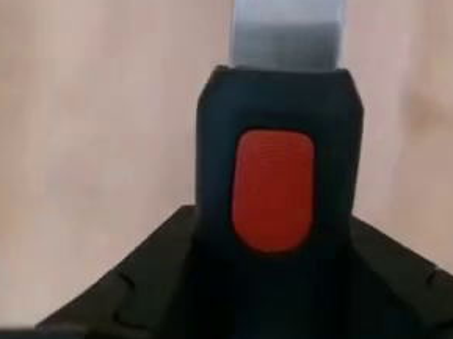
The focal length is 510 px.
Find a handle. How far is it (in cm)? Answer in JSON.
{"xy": [275, 196], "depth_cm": 7.8}
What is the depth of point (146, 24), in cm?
20.5
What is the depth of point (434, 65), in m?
0.20
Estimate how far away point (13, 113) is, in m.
0.21
